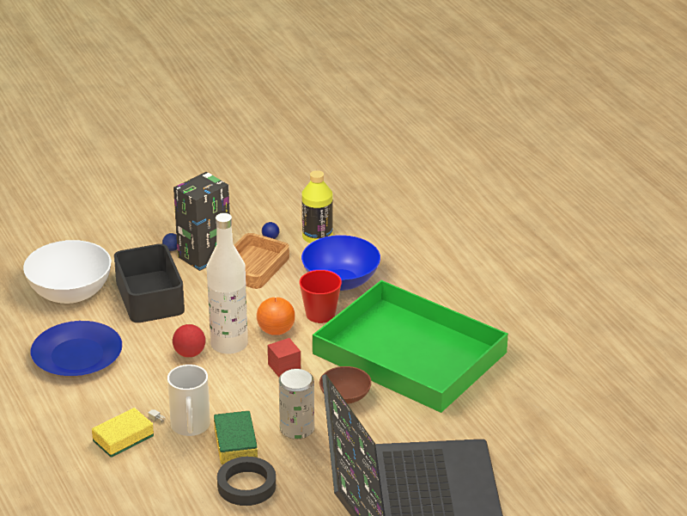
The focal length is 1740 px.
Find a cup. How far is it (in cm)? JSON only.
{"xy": [320, 295], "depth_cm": 351.8}
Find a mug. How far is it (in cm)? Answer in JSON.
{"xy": [189, 400], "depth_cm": 321.2}
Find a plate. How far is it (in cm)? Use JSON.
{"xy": [76, 347], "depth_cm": 349.6}
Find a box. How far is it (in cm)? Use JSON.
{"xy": [198, 217], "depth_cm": 365.3}
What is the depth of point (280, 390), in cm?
322.1
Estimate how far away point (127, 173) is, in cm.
405.7
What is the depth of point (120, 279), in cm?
361.3
